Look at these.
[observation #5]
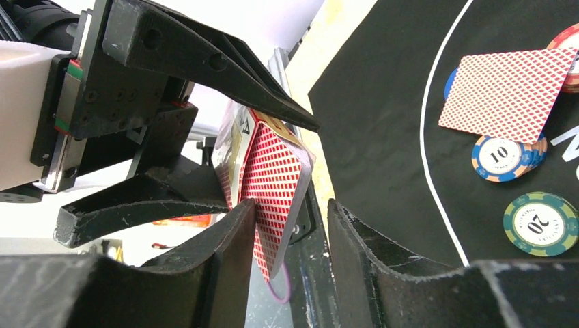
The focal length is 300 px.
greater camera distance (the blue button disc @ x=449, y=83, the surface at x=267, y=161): the blue button disc @ x=449, y=83
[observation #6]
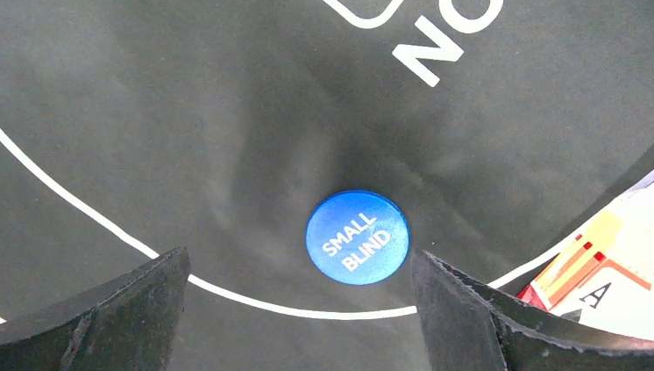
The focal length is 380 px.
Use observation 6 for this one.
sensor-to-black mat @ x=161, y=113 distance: 17.0 centimetres
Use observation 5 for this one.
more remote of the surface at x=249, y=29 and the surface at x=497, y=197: the surface at x=249, y=29
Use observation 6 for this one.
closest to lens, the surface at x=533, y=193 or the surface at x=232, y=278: the surface at x=533, y=193
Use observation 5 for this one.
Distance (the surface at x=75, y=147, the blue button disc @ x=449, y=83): 28.2 centimetres
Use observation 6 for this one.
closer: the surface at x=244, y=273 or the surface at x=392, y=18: the surface at x=392, y=18
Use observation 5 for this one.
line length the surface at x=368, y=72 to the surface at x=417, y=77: 7.8 centimetres
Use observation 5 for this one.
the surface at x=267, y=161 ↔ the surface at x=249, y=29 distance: 51.6 centimetres
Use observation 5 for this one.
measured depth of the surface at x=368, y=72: 36.9 centimetres
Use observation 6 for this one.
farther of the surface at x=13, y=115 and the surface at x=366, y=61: the surface at x=13, y=115
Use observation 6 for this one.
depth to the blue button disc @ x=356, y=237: 17.7 centimetres
